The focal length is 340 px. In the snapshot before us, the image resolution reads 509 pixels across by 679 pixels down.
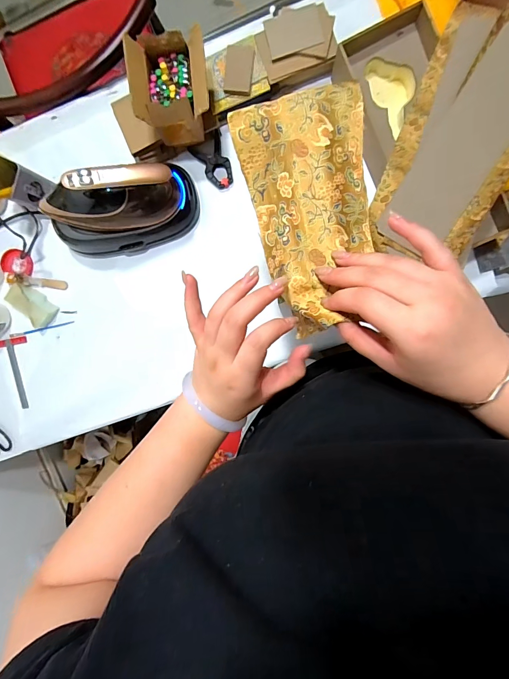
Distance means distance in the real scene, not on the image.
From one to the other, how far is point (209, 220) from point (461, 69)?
51.7cm

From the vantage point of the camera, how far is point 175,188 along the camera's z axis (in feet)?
2.293

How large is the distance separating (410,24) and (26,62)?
1057 millimetres

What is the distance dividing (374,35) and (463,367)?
690 mm

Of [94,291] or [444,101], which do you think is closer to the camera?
[444,101]

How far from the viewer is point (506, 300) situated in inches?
54.98

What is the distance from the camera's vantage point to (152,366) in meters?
0.840

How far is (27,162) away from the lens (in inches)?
29.67

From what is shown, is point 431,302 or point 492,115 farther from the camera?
point 492,115

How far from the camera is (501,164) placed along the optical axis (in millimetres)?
574

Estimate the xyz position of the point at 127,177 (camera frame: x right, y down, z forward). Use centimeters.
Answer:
(-21.6, -27.7, 58.0)

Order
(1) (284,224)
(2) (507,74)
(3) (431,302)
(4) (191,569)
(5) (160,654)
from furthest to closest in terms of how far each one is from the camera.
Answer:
(2) (507,74)
(1) (284,224)
(3) (431,302)
(4) (191,569)
(5) (160,654)

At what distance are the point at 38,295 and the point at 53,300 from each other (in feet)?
0.106

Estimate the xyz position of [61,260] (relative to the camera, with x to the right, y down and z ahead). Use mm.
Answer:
(-441, -180, 776)

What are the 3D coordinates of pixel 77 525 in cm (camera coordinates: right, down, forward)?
(-17.5, 18.3, 33.5)

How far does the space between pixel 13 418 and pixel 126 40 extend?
0.823 meters

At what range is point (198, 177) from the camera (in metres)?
0.723

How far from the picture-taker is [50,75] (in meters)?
1.021

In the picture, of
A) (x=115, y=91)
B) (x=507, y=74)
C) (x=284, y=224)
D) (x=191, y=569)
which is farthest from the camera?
(x=115, y=91)

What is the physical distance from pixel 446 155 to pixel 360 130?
437 millimetres

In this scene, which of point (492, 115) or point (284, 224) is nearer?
point (284, 224)

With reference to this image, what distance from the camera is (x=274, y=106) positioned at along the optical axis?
11.75 inches

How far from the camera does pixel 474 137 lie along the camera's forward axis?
591 mm
